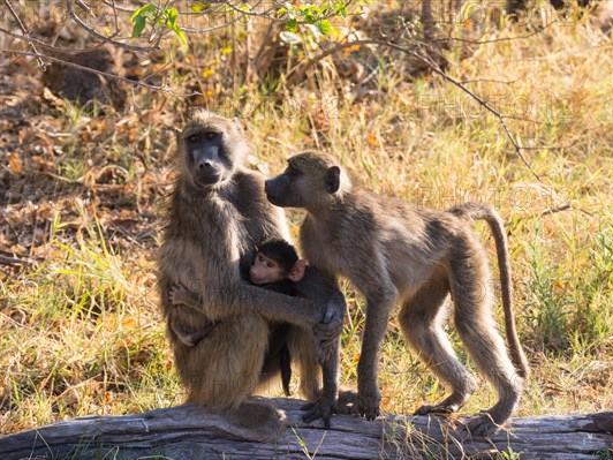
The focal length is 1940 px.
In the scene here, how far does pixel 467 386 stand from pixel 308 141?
5411 millimetres

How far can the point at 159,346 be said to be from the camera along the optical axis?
10911 mm

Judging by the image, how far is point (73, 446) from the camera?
8114 mm

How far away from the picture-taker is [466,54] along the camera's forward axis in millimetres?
16255

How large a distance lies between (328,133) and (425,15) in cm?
131

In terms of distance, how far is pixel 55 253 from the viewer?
1277cm

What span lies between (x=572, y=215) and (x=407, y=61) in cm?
410

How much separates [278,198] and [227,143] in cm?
54

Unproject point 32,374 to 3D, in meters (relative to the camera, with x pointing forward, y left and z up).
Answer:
(10.60, 1.49, -0.79)

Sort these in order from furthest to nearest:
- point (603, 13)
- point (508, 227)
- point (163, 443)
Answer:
point (603, 13) > point (508, 227) > point (163, 443)

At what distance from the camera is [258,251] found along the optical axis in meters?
8.60

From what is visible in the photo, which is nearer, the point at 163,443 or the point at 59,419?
the point at 163,443

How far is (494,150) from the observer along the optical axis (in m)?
13.6

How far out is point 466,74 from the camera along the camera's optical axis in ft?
50.6

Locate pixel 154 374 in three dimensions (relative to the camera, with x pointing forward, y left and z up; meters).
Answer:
(10.66, 0.83, -0.79)

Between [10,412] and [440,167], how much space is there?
3.95 metres

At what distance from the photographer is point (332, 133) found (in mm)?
13954

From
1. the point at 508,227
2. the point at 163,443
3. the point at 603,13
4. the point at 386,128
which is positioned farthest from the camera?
the point at 603,13

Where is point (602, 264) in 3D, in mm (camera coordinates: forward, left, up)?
(11350, -1724, -202)

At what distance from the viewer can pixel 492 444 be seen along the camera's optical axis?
820cm

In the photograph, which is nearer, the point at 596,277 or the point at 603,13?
the point at 596,277

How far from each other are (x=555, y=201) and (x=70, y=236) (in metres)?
3.30

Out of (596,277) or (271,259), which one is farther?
(596,277)
